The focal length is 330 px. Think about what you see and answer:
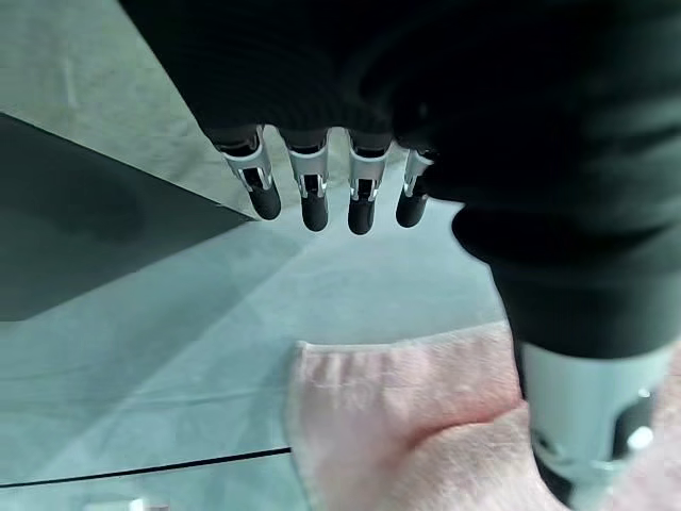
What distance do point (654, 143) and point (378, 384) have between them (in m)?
0.258

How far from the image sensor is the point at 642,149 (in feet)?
0.156

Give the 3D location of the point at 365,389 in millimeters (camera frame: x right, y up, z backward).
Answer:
(16, -99, -285)

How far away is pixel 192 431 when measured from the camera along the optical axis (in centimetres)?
36.7

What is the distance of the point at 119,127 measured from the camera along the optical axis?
17.2cm

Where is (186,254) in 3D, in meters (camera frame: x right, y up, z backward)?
(-0.189, 0.022, -0.394)

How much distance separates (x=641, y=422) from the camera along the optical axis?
0.271 ft

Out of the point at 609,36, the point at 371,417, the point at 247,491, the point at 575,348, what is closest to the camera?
the point at 609,36

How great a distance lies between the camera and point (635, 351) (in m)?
0.066

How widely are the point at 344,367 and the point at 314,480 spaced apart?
101mm

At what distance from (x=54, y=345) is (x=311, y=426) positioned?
0.399 m

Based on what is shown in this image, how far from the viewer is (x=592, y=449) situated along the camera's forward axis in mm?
91

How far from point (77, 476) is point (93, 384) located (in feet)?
0.386

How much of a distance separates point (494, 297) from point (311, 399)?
0.188 m

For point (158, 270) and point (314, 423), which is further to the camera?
point (158, 270)

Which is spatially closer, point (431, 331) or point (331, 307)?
point (431, 331)

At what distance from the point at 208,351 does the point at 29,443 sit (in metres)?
0.335

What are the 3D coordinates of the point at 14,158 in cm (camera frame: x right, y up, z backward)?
(-15.2, 5.3, -15.1)

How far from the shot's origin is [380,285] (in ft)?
1.030

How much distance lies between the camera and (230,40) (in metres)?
0.063

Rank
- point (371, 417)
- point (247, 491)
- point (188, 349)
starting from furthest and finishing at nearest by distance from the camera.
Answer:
1. point (188, 349)
2. point (247, 491)
3. point (371, 417)

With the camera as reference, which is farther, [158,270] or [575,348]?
[158,270]

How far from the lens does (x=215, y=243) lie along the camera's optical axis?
382mm
